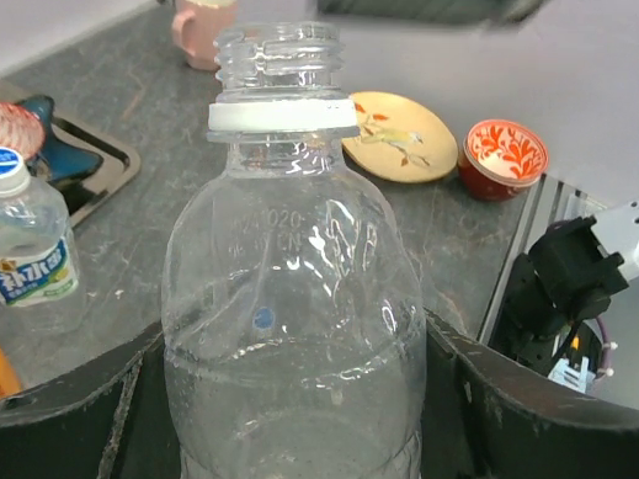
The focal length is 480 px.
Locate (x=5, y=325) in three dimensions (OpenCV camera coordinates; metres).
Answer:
(-0.293, 0.080, 0.437)

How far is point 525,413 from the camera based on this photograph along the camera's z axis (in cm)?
6.8

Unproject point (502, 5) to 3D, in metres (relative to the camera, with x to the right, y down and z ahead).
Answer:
(0.072, -0.092, 0.192)

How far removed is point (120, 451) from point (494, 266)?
0.613m

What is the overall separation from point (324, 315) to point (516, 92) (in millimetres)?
743

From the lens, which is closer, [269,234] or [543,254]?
[269,234]

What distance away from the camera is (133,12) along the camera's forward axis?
822 mm

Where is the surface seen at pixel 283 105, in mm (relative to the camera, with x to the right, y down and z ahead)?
(-7, -27, 98)

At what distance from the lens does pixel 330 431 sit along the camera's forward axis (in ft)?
0.316

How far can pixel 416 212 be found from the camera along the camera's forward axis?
2.185 ft

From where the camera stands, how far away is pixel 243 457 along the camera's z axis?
3.79 inches

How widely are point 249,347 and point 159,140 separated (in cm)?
59.6

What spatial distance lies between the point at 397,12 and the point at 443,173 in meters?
0.524

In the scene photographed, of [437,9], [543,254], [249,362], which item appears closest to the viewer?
[249,362]

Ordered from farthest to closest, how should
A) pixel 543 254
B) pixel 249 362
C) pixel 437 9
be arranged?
pixel 543 254, pixel 437 9, pixel 249 362

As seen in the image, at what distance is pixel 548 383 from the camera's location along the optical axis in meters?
0.087

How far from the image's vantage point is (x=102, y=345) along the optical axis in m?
0.447

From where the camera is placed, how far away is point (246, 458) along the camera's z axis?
0.316 ft

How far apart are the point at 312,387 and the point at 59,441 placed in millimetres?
46

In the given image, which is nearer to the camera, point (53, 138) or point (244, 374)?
point (244, 374)

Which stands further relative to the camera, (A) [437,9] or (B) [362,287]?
(A) [437,9]

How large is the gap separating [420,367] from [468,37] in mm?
711

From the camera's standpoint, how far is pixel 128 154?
1.950 feet
